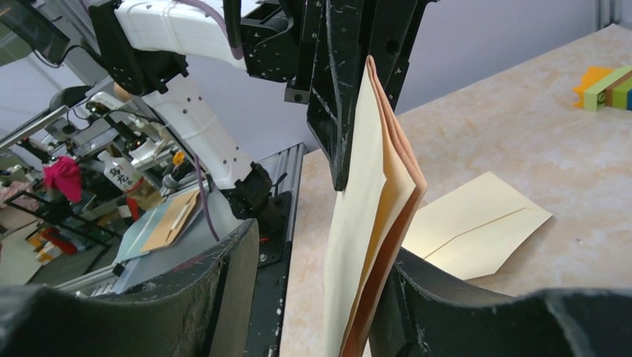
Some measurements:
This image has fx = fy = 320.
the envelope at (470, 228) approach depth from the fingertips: 157 millimeters
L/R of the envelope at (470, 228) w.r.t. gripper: right
